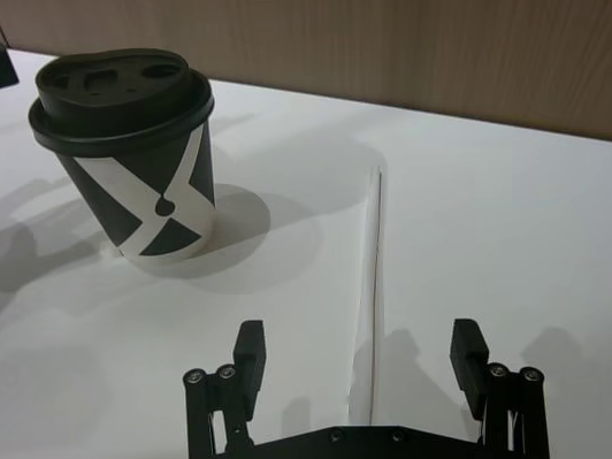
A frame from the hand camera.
Prompt: Which one is closer up, the surface at column 456, row 31 or the cup near column 134, row 153? Answer in a sentence.
Response: Of the surface at column 456, row 31 and the cup near column 134, row 153, the camera is closer to the cup near column 134, row 153.

Prompt: Which one is closer up, the surface at column 301, row 142 or the surface at column 204, row 175? Answer in a sentence.
Response: Of the surface at column 301, row 142 and the surface at column 204, row 175, the camera is closer to the surface at column 204, row 175.

Prompt: Which one is closer up, the surface at column 437, row 415 or the straw near column 376, row 262? Answer in a sentence.
Response: Of the surface at column 437, row 415 and the straw near column 376, row 262, the camera is closer to the surface at column 437, row 415.

